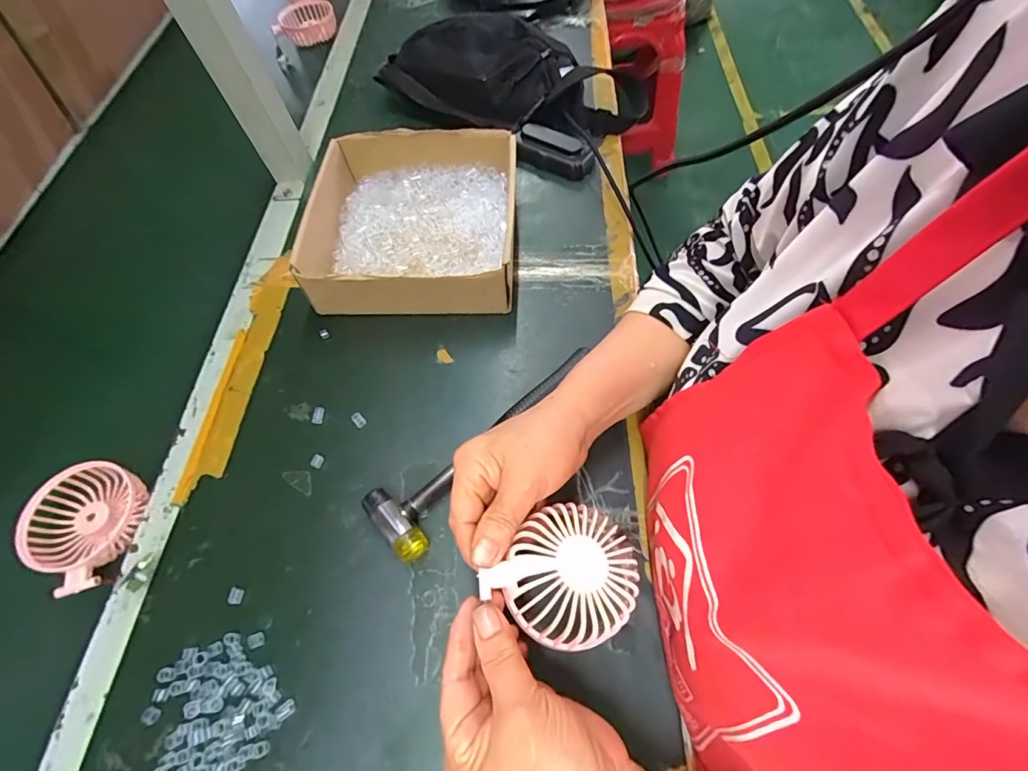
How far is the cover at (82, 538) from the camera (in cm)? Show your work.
Endpoints: (143, 481), (53, 596)
True size ≈ 12.4 cm
Apparent size = sqrt((143 - 53)^2 + (596 - 481)^2) = 146 px
Focal length ≈ 460 px
Depth = focal length * true size / apparent size = 460 * 12.4 / 146 = 39.1 cm
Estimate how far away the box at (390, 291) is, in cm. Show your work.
Endpoints: (297, 231), (515, 231)
True size ≈ 23.4 cm
Apparent size = 515 - 297 = 218 px
Depth = focal length * true size / apparent size = 460 * 23.4 / 218 = 49.4 cm
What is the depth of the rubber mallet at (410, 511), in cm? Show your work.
Endpoints: (362, 507), (587, 352)
True size ≈ 23.3 cm
Apparent size = sqrt((587 - 362)^2 + (507 - 352)^2) = 273 px
Depth = focal length * true size / apparent size = 460 * 23.3 / 273 = 39.3 cm
